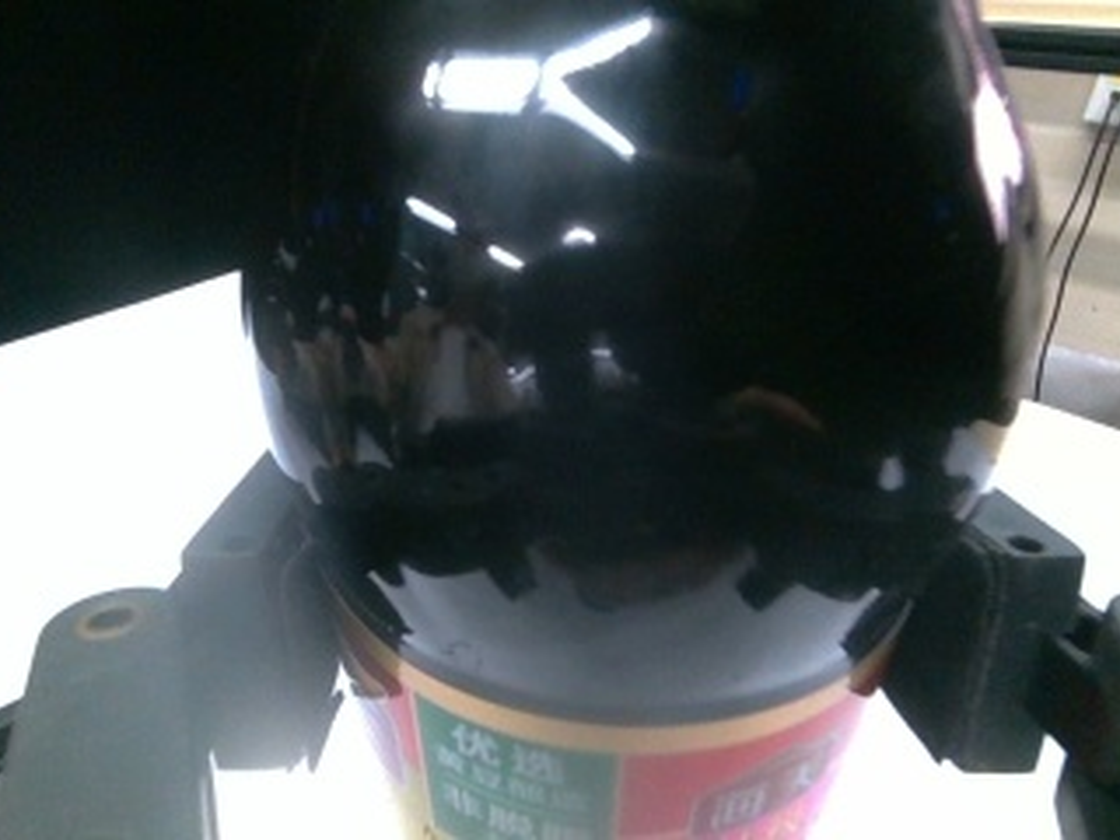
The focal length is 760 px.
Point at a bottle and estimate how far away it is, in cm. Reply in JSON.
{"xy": [642, 299], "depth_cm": 4.5}
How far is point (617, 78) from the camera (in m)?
0.044
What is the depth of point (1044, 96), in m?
1.091
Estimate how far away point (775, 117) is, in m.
0.043
